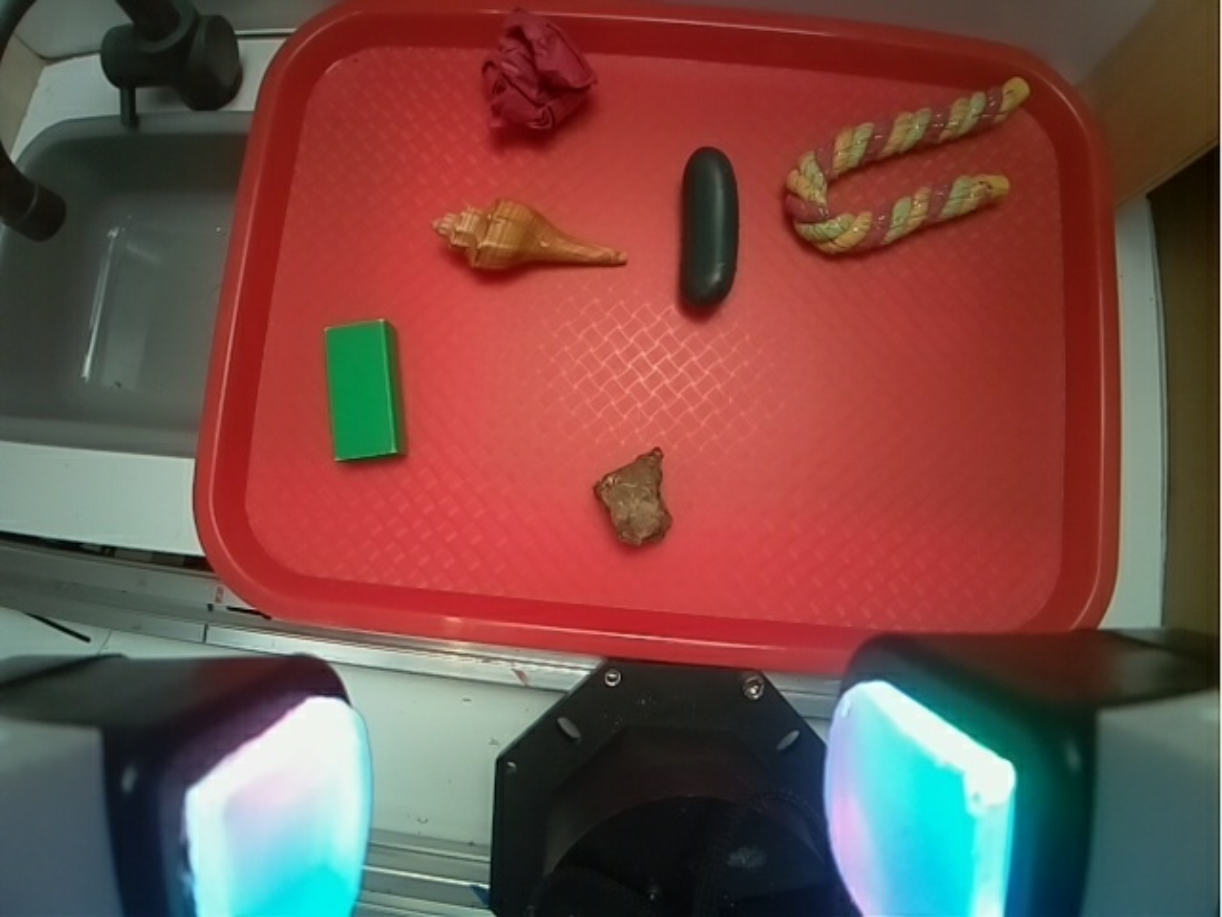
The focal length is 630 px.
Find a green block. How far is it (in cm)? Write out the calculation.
Pixel: (361, 390)
Edges: (358, 323), (370, 458)
Size in pixels = sqrt((370 - 358)^2 + (458 - 323)^2) = 136 px
Real size: about 6.6 cm
Distance from the camera = focal length * real size / size in pixels = 630 * 6.6 / 136 = 30.6 cm
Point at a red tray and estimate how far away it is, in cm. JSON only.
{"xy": [1087, 383], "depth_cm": 28.5}
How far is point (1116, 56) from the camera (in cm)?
27.8
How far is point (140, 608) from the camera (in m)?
0.317
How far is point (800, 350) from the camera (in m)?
0.300
